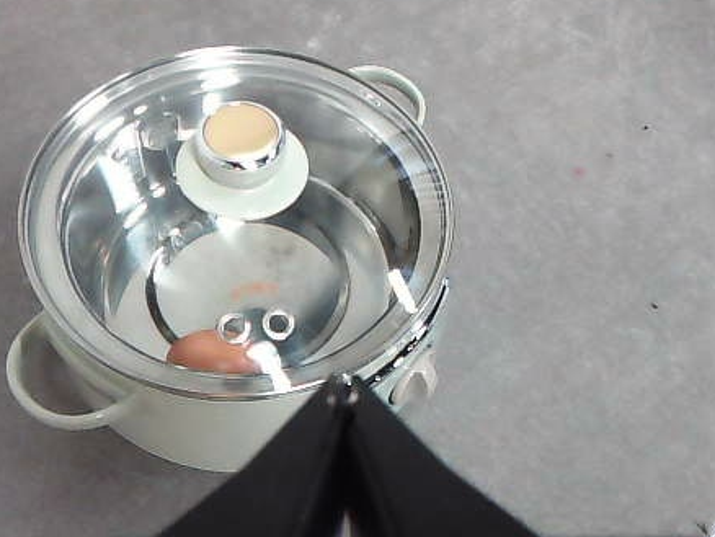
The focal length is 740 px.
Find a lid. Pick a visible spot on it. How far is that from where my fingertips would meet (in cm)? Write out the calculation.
Where the fingertips would meet: pixel (342, 400), depth ≈ 13.3 cm
Lid: pixel (235, 213), depth ≈ 37.6 cm
Ahead = object depth - fingertip depth = 37.6 - 13.3 = 24.3 cm
Right of the fingertips ≈ -5.5 cm
Down from the fingertips ≈ -4.6 cm
Total distance = sqrt(ahead^2 + right^2 + down^2) = sqrt(24.3^2 + (-5.5)^2 + (-4.6)^2) = 25.3 cm
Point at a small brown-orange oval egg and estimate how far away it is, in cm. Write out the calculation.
Pixel: (203, 351)
Opposite edges: (171, 347), (247, 354)
Span in pixels = sqrt((247 - 171)^2 + (354 - 347)^2) = 76 px
Actual span ≈ 4.5 cm
Depth = focal length * actual span / span in pixels = 740 * 4.5 / 76 = 43.8 cm
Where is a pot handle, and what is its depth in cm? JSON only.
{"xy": [75, 421], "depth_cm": 36.4}
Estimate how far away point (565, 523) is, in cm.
47.4
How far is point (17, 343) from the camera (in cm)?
38.0
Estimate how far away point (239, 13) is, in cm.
70.8
